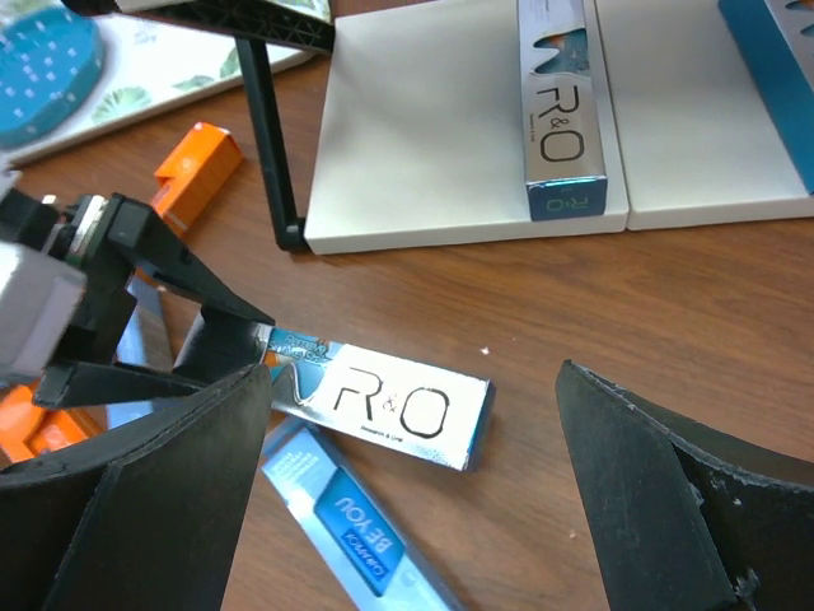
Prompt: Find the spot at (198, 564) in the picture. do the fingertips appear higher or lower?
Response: higher

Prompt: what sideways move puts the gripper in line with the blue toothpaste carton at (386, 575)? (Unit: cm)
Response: 1.5 centimetres left

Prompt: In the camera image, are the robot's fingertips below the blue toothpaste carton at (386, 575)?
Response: no

